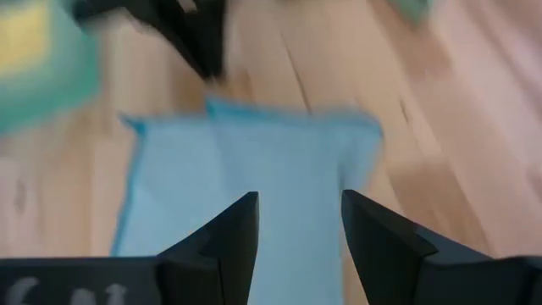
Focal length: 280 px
> distance camera the spot at (x=118, y=41)
Options: 17 cm | 32 cm | 9 cm | 5 cm
32 cm
> Camera distance of the spot at (x=382, y=12)?
Options: 26 cm | 13 cm | 54 cm | 111 cm
26 cm
> Tell me how much more distant the spot at (x=30, y=183) is than the spot at (x=91, y=22).
Options: 23 cm | 5 cm | 11 cm | 3 cm
5 cm
> i need the depth for the spot at (x=382, y=139)
Options: 22 cm | 35 cm | 9 cm | 14 cm
22 cm
